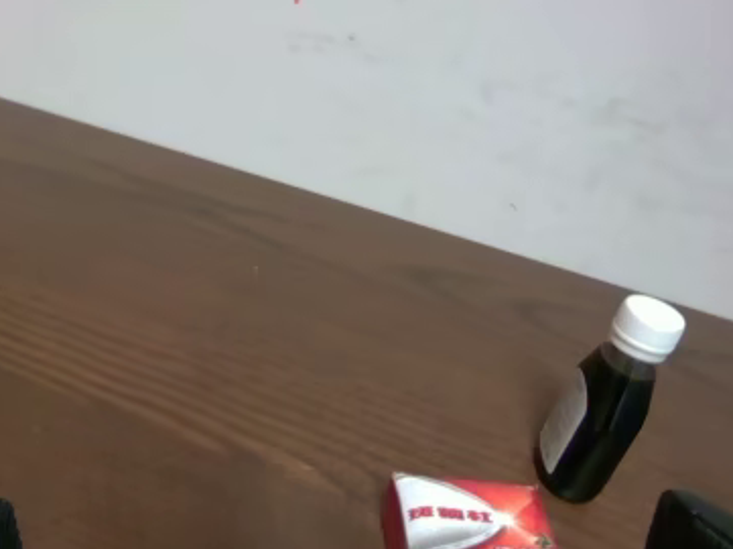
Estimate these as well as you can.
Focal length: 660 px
If this photo were rotated 180 degrees, would the dark bottle near (591, 425) end up right of centre?
Answer: no
Treated as a south-up map, would the dark bottle near (591, 425) lie to the south of the white cap near (646, 322)?
Answer: no
Swinging the camera right or left would put the dark bottle near (591, 425) closer to the centre of view. Which is it?
Answer: right
Which border of the image, left or right, is nearer to the white cap near (646, 322)?
Answer: right
